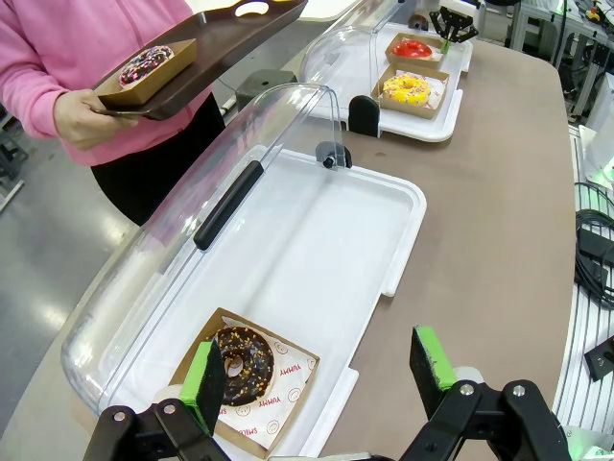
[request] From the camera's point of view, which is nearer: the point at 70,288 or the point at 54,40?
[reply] the point at 54,40
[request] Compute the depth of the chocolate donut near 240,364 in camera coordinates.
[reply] 0.372 m
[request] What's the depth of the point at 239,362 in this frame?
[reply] 0.372 m
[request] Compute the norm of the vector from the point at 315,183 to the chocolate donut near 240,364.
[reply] 0.296 m
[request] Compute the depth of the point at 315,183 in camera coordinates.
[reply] 0.540 m
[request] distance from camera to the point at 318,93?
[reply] 0.385 m
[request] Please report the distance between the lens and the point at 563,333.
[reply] 0.360 m
